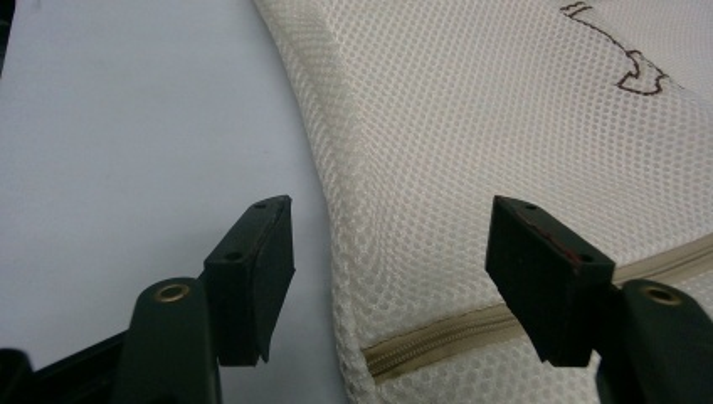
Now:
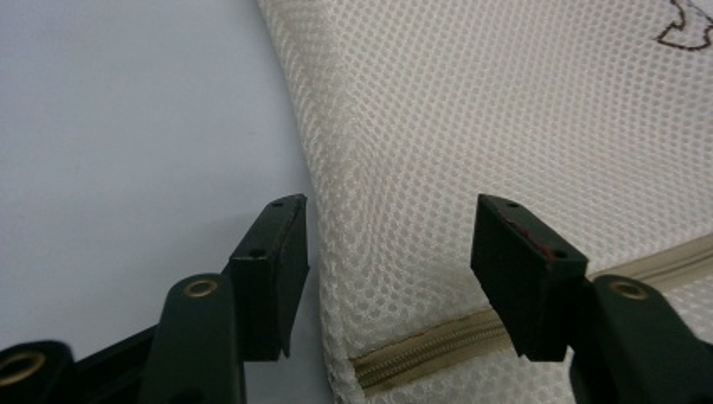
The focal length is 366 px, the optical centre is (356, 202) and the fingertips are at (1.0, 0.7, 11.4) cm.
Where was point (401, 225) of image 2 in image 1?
[404, 234]
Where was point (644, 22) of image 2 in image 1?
[606, 71]
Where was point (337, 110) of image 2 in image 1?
[346, 133]
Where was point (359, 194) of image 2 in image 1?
[368, 203]
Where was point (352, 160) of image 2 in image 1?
[362, 174]
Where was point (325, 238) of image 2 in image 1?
[338, 240]
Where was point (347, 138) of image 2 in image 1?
[357, 155]
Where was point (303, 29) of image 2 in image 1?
[316, 62]
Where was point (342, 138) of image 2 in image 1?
[352, 155]
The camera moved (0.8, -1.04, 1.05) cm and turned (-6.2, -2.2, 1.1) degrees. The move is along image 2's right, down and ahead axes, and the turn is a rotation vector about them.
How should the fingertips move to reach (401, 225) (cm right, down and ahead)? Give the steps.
In image 1: (404, 234)
Lens distortion: small
Corrected for the turn = (404, 234) rotated by (6.2, 2.2, -1.1) degrees = (418, 193)
Disparity in y = 193 - 225 = -32 px
Pixels from centre = 193 - 202 = -9 px
Depth = (focal length · move down - pixels from centre · move ahead) / disparity = (366 · (-1.04) - (-9) · 1.05) / (-32) = (-380.64 - (-9.45)) / (-32) = -371.19 / (-32) = 11.6 cm
Right of the camera = (x - centre x) · depth / focal length = (401 - 356) · 11.6 / 366 = 1.4 cm
Down from the camera = (y - centre y) · depth / focal length = (225 - 202) · 11.6 / 366 = 0.7 cm
Offset = (right, down, depth) - fingertips = (1.4, 0.7, 11.6) - (1.0, 0.7, 11.4) = (0.4, 0.0, 0.2) cm
Is that point where the fingertips would close? yes
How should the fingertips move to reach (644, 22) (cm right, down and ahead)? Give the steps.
In image 1: (606, 71)
Lens distortion: small
Corrected for the turn = (606, 71) rotated by (6.2, 2.2, -1.1) degrees = (637, 14)
Disparity in y = 14 - 22 = -8 px, too small to triangulate
Depth ≈ 18.6 cm
Right of the camera ≈ 14.8 cm
Down from the camera ≈ -9.2 cm
Offset = (right, down, depth) - fingertips = (14.8, -9.2, 18.6) - (1.0, 0.7, 11.4) = (13.8, -9.9, 7.2) cm
Is that point where the fingertips would close? no
